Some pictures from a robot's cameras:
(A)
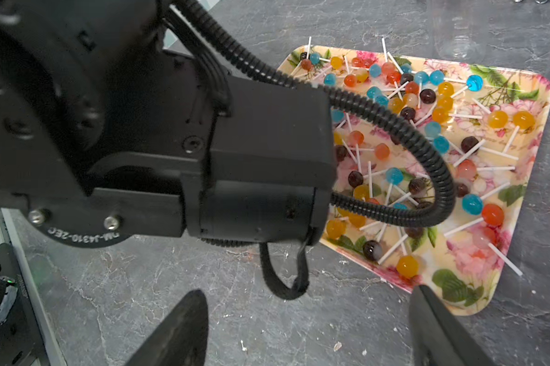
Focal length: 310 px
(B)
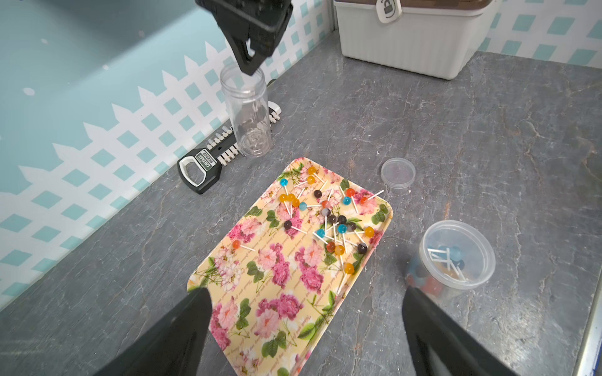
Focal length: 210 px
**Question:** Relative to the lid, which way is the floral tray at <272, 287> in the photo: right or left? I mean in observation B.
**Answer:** left

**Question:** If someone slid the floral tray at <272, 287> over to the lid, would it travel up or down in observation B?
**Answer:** up

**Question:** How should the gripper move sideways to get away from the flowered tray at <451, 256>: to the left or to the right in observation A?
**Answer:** left

